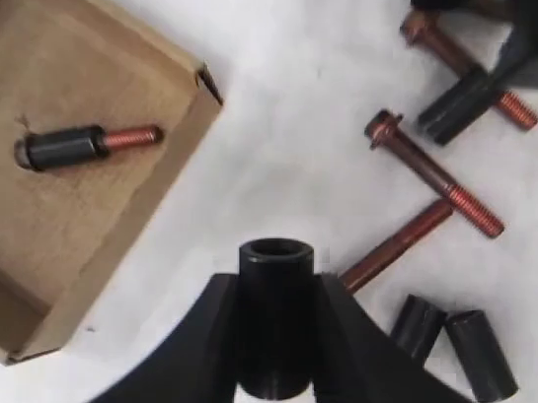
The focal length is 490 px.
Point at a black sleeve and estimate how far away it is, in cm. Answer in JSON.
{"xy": [275, 338], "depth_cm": 10.6}
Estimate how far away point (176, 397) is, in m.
0.067
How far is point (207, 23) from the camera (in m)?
0.258
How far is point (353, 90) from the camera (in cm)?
24.0
